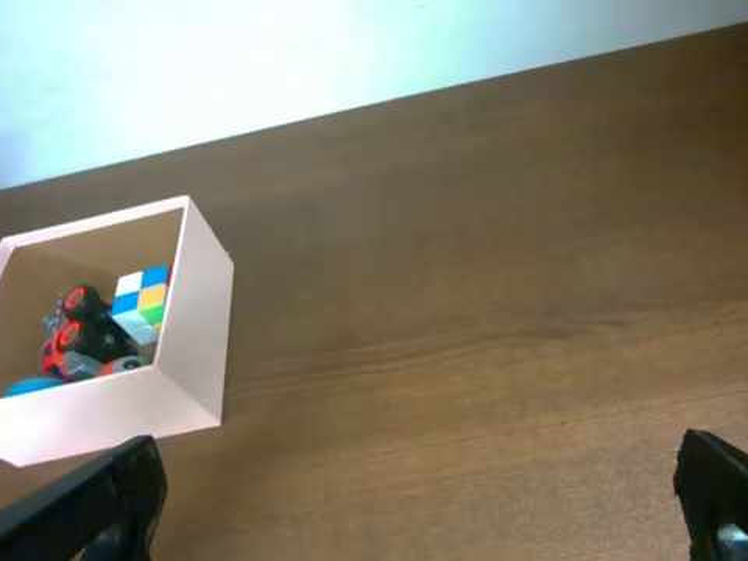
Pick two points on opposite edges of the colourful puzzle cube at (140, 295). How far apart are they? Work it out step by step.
Actual span ≈ 6.6 cm
Opposite edges: (135, 339), (143, 271)
Span in pixels = sqrt((143 - 135)^2 + (339 - 271)^2) = 68 px
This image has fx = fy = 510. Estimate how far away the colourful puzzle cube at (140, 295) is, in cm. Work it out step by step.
Depth = focal length * actual span / span in pixels = 510 * 6.6 / 68 = 49.5 cm
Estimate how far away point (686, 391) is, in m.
0.383
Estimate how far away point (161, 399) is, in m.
0.383
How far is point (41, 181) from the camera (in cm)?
72.3
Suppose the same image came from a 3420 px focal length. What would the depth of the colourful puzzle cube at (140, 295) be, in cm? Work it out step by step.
Depth = focal length * actual span / span in pixels = 3420 * 6.6 / 68 = 331.9 cm
